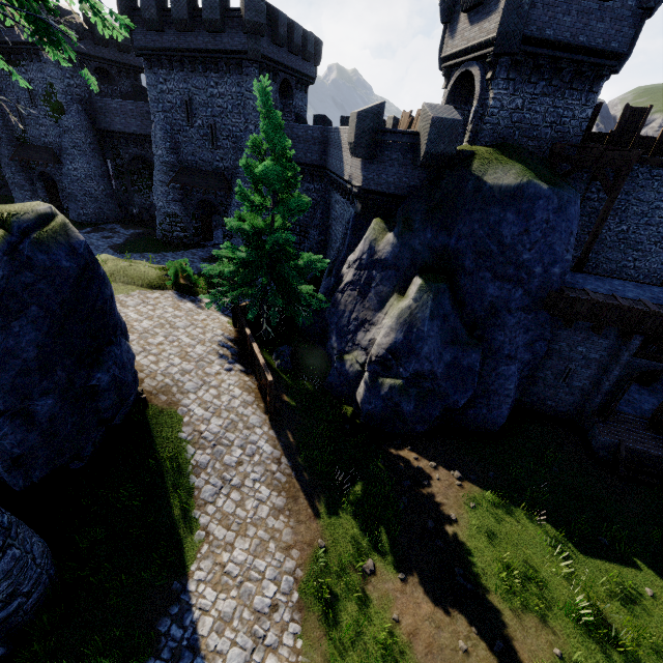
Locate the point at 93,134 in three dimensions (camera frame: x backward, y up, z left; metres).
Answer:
(-32.78, 19.52, 23.51)

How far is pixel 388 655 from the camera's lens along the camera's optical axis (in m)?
7.95

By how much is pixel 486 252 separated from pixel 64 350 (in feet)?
45.6

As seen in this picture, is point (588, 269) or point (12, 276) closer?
point (12, 276)

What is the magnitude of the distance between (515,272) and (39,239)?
14.4 m

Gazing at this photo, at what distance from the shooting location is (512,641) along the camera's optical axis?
27.2ft

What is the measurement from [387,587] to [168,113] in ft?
111

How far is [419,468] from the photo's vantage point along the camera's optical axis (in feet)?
40.6

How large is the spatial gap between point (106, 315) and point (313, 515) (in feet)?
27.0

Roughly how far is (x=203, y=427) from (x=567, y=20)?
19.9 meters

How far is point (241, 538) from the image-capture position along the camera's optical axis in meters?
9.42

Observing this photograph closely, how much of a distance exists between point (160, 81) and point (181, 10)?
5.34 meters

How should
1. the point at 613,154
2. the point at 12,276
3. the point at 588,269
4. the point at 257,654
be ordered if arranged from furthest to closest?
1. the point at 588,269
2. the point at 613,154
3. the point at 257,654
4. the point at 12,276

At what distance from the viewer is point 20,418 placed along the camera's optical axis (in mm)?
6227

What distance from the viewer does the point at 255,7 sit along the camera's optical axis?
2108 centimetres

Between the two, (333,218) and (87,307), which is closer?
(87,307)

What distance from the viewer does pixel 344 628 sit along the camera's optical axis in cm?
829

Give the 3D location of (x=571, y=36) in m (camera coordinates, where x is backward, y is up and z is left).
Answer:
(-12.55, 11.16, -9.08)

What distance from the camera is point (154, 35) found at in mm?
24000

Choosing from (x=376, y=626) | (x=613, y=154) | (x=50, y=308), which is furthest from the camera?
(x=613, y=154)

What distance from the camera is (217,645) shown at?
7738 millimetres

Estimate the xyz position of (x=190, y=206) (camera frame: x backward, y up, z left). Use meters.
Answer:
(-30.16, 11.36, 12.86)

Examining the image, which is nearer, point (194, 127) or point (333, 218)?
point (333, 218)
